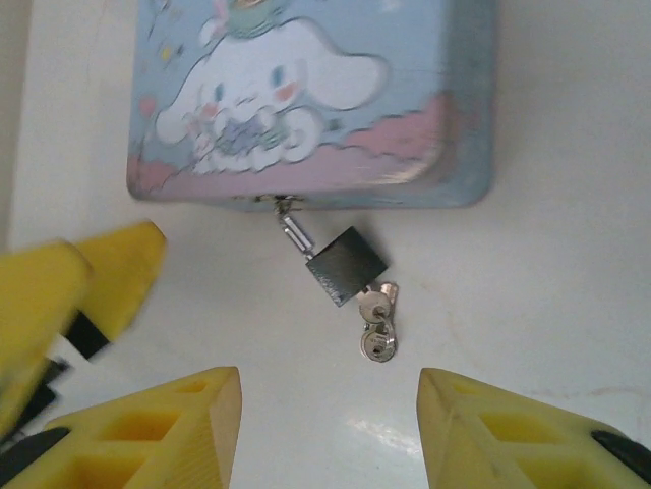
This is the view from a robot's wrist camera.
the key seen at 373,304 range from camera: 0.205 metres
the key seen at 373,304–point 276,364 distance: 0.081 metres
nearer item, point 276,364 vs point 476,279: Point 476,279
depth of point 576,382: 0.156 metres
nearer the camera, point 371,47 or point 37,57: Point 371,47
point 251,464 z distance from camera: 0.254 metres
